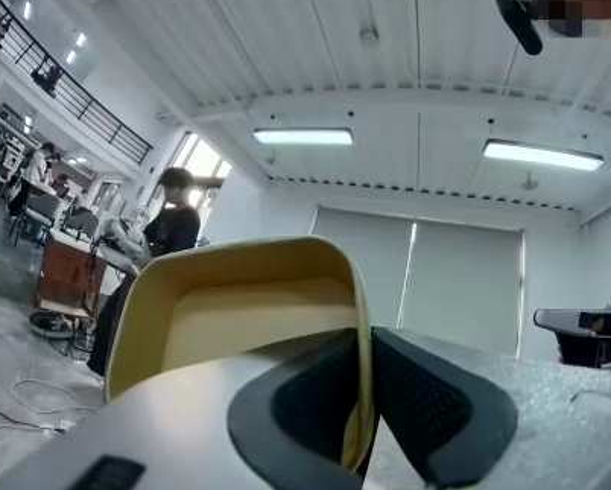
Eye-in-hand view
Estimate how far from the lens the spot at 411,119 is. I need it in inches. 75.6 inches
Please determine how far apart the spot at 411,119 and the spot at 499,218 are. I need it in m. 2.318 metres
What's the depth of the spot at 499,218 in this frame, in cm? 274.2 centimetres
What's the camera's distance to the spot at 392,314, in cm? 330.9 centimetres
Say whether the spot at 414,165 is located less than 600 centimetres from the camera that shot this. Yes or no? yes
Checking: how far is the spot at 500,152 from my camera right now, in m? 1.399 metres
